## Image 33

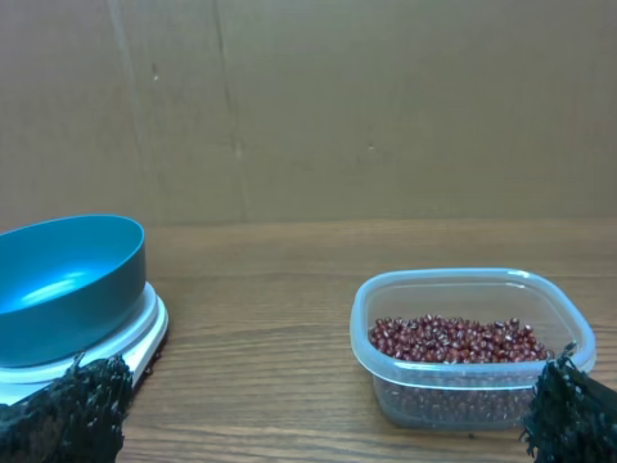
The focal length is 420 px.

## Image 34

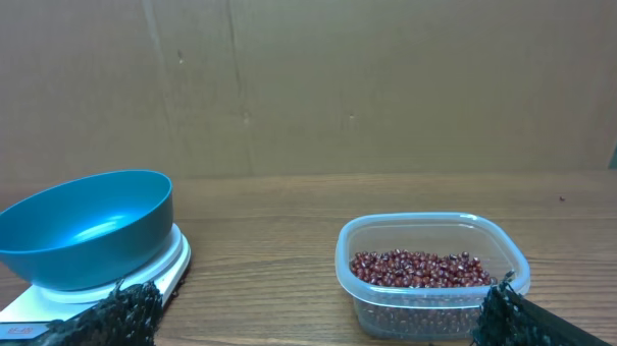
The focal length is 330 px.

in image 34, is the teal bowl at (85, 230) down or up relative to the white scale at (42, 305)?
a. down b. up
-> b
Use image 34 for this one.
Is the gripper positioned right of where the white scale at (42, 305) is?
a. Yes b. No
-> a
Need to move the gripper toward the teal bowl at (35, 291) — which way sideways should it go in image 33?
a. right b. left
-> b
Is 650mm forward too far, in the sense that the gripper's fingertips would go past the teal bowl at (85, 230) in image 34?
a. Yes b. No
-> a
